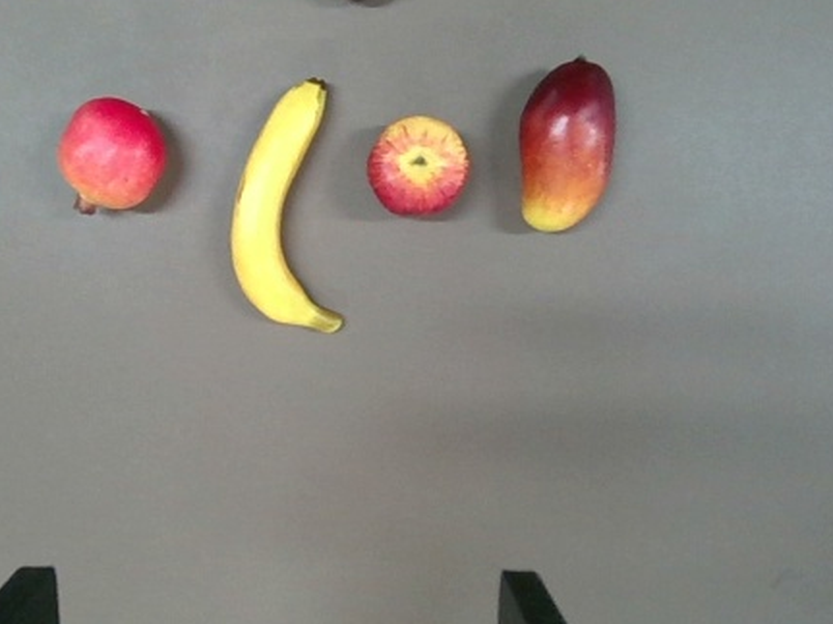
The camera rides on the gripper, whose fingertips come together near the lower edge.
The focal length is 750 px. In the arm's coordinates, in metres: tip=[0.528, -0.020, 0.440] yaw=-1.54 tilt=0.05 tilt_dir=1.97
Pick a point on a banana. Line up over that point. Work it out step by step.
Banana: at (269, 284)
Where the gripper would land: (340, 344)
Gap right in the picture ≈ -0.051 m
Gap up in the picture ≈ 0.052 m
Picture right, in the arm's axes = (cos(yaw), sin(yaw)) = (cos(-1.54), sin(-1.54)) = (0.031, -1.000)
Picture up, in the arm's axes = (-sin(yaw), cos(yaw)) = (1.000, 0.031)
Move = gap right * picture right + gap up * picture up = -0.051 * (0.031, -1.000) + 0.052 * (1.000, 0.031) = (0.050, 0.053) m
Target = tip + move = (0.528, -0.020) + (0.050, 0.053) = (0.578, 0.033) m
Distance to move = sqrt(0.050^2 + 0.053^2) = 0.073 m
Lined up already (within 0.02 m)? 0.073 >= 0.02, so no
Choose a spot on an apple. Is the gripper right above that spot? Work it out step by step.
Apple: at (420, 159)
Where the gripper would land: (340, 344)
Gap right in the picture ≈ 0.060 m
Gap up in the picture ≈ 0.138 m
Picture right, in the arm's axes = (cos(yaw), sin(yaw)) = (cos(-1.54), sin(-1.54)) = (0.031, -1.000)
Picture up, in the arm's axes = (-sin(yaw), cos(yaw)) = (1.000, 0.031)
Move = gap right * picture right + gap up * picture up = 0.060 * (0.031, -1.000) + 0.138 * (1.000, 0.031) = (0.140, -0.056) m
Target = tip + move = (0.528, -0.020) + (0.140, -0.056) = (0.668, -0.076) m
Distance to move = sqrt(0.140^2 + (-0.056)^2) = 0.151 m
Lined up (within 0.02 m)? 0.151 >= 0.02, so no
